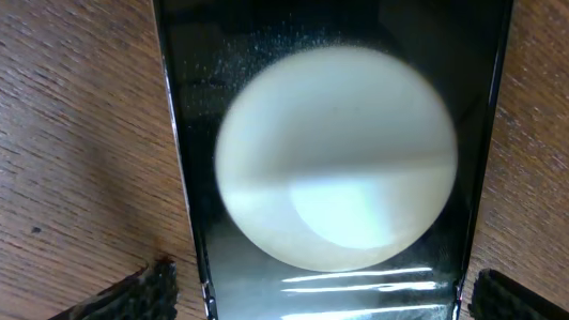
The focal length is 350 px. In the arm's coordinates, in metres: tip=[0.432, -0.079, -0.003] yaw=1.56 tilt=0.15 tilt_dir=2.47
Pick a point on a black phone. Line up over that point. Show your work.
Black phone: at (241, 17)
Going straight down, the gripper lands at: (327, 283)
Gap right in the picture ≈ -0.019 m
Gap up in the picture ≈ 0.068 m
Picture right, in the arm's axes = (cos(yaw), sin(yaw)) = (cos(1.56), sin(1.56)) = (0.011, 1.000)
Picture up, in the arm's axes = (-sin(yaw), cos(yaw)) = (-1.000, 0.011)
Move = gap right × picture right + gap up × picture up = -0.019 × (0.011, 1.000) + 0.068 × (-1.000, 0.011) = (-0.068, -0.018) m
New position = tip + move = (0.432, -0.079) + (-0.068, -0.018) = (0.364, -0.097) m
Length of the move = √((-0.068)² + (-0.018)²) = 0.070 m
Already lined up (within 0.02 m)? 0.070 ≥ 0.02, so no
